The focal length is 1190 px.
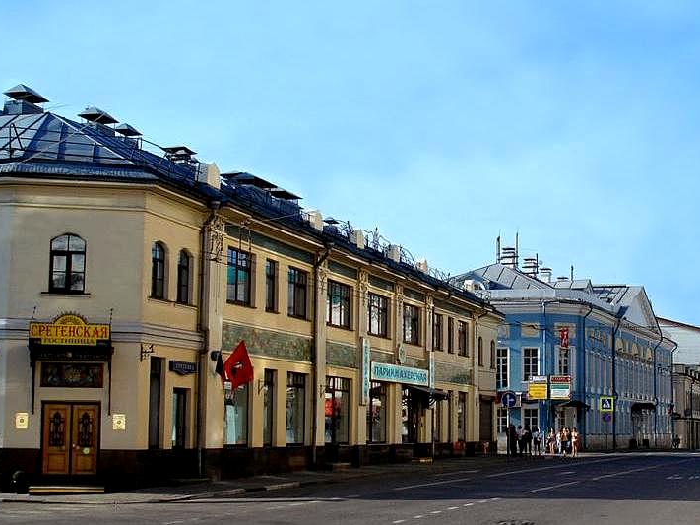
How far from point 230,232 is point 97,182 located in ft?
18.7

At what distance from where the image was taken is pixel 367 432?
1795 inches

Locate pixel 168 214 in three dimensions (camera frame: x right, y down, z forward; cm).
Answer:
(-479, -128, 3153)

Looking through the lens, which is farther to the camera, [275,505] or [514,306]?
[514,306]

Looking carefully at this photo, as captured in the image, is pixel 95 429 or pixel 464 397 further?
pixel 464 397

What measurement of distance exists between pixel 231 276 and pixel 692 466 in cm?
2537

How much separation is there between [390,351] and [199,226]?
654 inches

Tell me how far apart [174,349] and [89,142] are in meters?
5.93

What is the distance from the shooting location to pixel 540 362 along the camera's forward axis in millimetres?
75765

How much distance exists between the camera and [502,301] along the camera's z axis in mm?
76825

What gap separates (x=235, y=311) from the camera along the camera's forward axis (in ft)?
115

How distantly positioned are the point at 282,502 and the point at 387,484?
830 cm

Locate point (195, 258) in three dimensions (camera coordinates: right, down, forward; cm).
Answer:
(-429, -11, 3306)

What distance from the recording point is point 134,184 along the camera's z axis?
1187 inches

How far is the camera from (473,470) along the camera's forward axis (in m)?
44.3

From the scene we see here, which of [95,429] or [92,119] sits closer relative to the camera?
[95,429]

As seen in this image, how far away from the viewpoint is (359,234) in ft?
147

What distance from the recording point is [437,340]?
54599 mm

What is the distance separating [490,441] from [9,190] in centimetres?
3819

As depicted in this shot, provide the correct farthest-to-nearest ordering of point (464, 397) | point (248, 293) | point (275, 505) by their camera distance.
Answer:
1. point (464, 397)
2. point (248, 293)
3. point (275, 505)

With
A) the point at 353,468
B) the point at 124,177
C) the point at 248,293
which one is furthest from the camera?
the point at 353,468

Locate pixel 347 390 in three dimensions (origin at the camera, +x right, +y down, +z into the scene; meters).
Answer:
(-0.11, 4.70, 43.78)

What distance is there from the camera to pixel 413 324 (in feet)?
168
